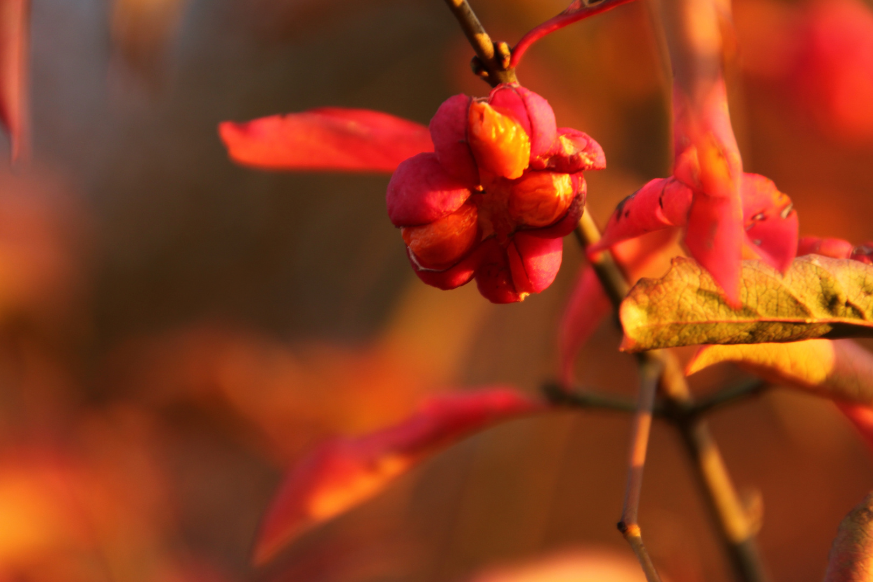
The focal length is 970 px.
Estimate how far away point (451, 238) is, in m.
0.056
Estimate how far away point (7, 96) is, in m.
0.066
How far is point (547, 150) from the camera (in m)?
0.055
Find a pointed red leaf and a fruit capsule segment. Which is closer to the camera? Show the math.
Pointed red leaf: pixel (377, 462), depth ≈ 8.0 cm
Fruit capsule segment: pixel (498, 141), depth ≈ 5.4 cm
Depths: 5.4 < 8.0
Closer: fruit capsule segment
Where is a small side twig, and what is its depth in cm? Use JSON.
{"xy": [586, 399], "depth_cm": 8.0}
